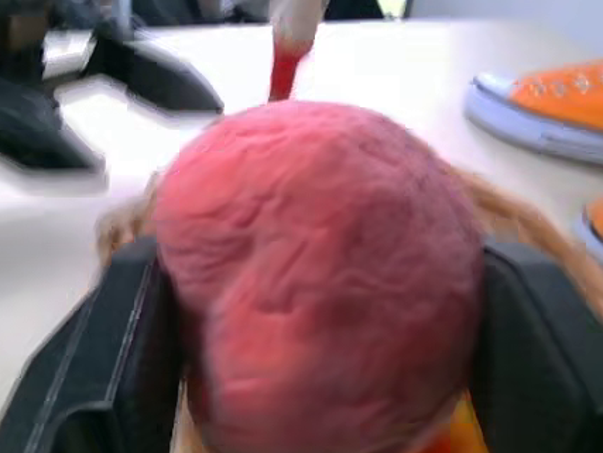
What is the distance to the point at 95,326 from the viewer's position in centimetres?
6.6

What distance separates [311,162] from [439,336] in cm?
2.8

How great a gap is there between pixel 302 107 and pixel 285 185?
0.62 inches

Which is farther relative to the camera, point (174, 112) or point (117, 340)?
point (174, 112)

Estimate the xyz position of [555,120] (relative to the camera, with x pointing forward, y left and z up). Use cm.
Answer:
(48.2, -21.3, 8.9)

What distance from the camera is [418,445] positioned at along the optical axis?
80mm

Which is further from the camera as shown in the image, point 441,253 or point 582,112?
point 582,112

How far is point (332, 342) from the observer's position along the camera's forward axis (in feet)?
0.23

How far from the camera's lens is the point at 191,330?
0.252ft

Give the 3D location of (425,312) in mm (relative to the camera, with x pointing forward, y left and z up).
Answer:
(73, -16, -11)

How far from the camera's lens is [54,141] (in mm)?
149

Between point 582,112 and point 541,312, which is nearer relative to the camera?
point 541,312

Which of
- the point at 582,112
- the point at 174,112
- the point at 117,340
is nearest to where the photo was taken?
the point at 117,340

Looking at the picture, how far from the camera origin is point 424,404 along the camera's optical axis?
2.97 inches

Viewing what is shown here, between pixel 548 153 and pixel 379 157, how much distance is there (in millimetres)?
489

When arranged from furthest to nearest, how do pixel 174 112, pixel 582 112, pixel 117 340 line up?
pixel 582 112 > pixel 174 112 > pixel 117 340

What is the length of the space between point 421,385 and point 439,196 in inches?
1.02

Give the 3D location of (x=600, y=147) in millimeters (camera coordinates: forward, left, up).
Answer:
(478, -249, 66)

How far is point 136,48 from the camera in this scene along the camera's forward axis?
8.60 inches

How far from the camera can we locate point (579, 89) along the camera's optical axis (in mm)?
476

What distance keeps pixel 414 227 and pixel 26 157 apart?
121 millimetres

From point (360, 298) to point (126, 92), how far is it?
7.67 inches

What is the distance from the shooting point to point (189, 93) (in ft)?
0.73
